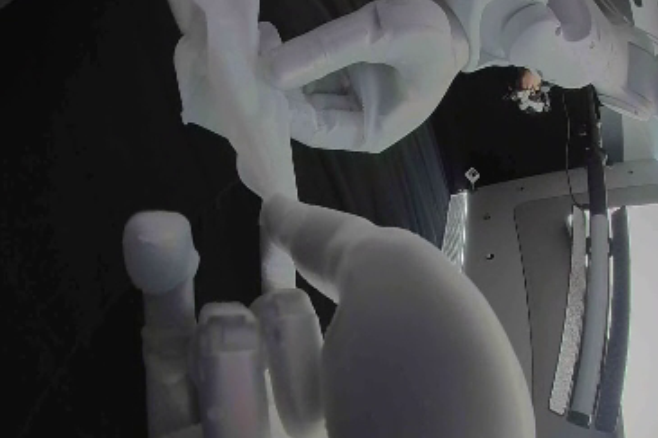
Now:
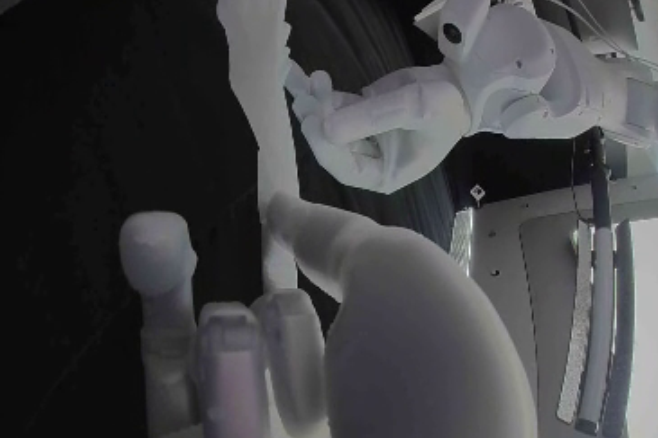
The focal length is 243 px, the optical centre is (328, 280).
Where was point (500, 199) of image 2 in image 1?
[495, 181]
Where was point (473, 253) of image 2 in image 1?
[467, 236]
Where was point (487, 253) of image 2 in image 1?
[482, 236]
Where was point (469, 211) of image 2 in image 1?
[464, 194]
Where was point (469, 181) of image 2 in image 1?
[464, 163]
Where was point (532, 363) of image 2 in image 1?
[528, 347]
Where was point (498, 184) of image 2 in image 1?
[492, 167]
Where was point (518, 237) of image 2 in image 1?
[513, 220]
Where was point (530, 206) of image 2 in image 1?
[525, 189]
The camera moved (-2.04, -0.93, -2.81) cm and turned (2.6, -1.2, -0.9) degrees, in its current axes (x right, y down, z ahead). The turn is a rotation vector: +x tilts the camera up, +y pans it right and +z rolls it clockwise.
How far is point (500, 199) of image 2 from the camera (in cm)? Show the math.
Match in image 1: (495, 181)
Lens distortion: too large to triangulate
Depth by eye ≈ 226.6 cm
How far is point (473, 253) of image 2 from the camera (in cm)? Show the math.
Match in image 1: (467, 236)
Lens distortion: too large to triangulate
Depth by eye ≈ 208.7 cm
